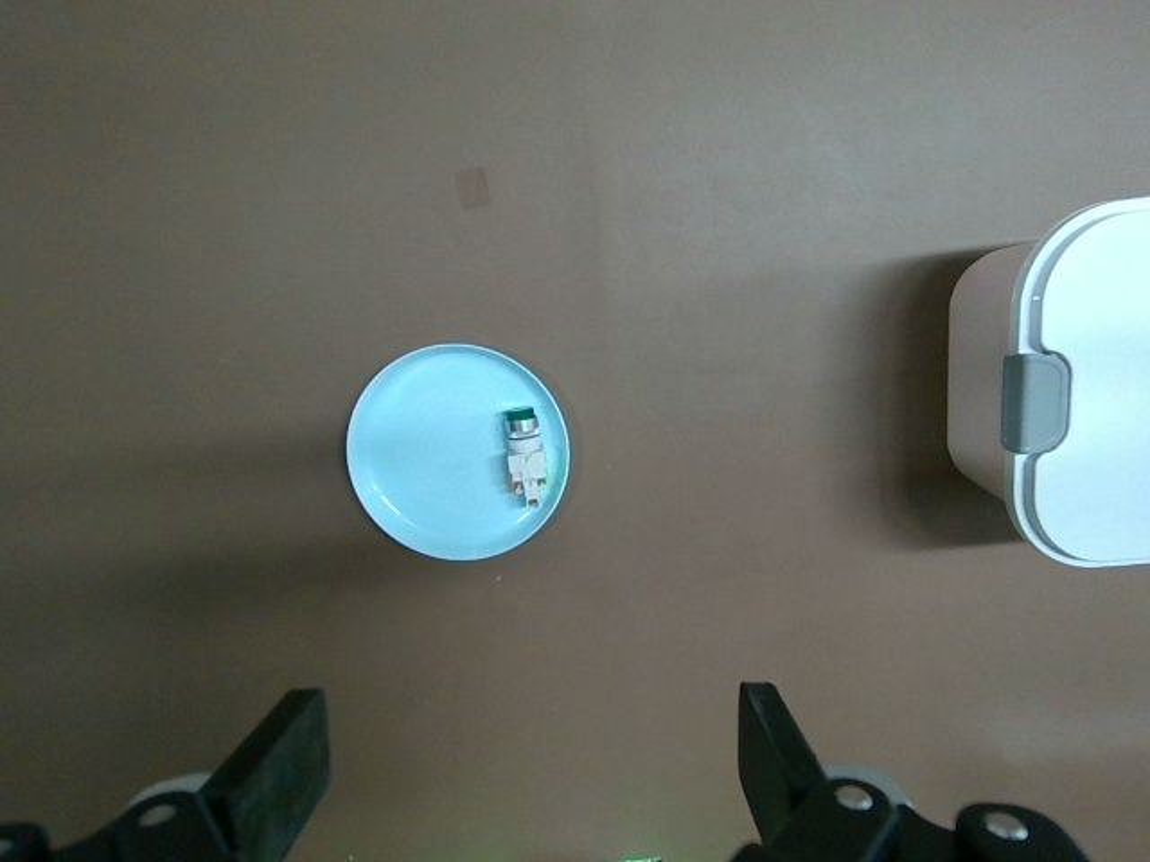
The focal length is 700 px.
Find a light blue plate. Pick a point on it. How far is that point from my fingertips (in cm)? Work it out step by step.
Where the fingertips would meet: pixel (537, 702), depth ≈ 16.4 cm
Light blue plate: pixel (424, 430), depth ≈ 58.8 cm
Ahead = object depth - fingertip depth = 58.8 - 16.4 = 42.4 cm
Right of the fingertips ≈ -12.1 cm
Down from the fingertips ≈ -7.0 cm
Straight-line distance = √(ahead² + right² + down²) = √(42.4² + (-12.1)² + (-7.0)²) = 44.6 cm
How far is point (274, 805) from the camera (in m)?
0.12
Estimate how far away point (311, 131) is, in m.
0.54
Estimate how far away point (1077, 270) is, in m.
0.42
